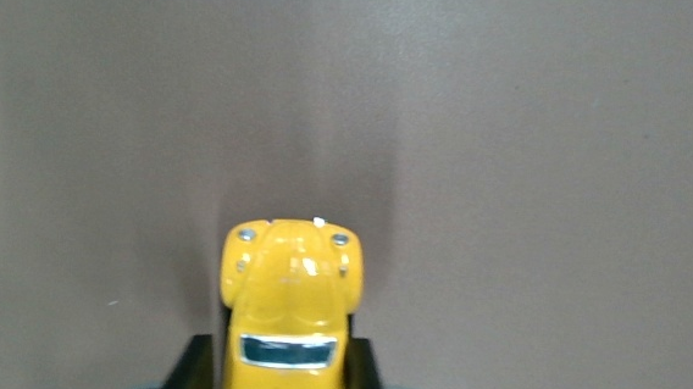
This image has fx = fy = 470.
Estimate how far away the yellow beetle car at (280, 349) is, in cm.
13.9
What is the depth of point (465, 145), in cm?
17.3
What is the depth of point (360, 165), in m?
0.172
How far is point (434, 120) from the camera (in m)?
0.172
